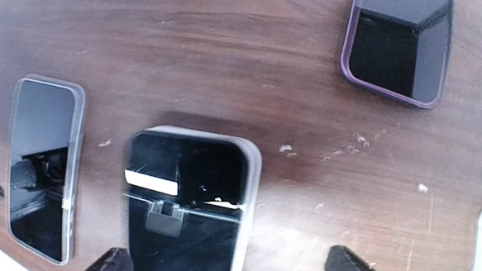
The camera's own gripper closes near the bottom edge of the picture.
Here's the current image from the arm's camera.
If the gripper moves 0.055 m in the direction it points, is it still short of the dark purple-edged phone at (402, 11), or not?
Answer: Yes.
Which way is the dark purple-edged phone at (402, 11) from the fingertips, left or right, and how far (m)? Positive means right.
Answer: 0.11
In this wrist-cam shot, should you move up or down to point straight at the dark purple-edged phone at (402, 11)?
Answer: up
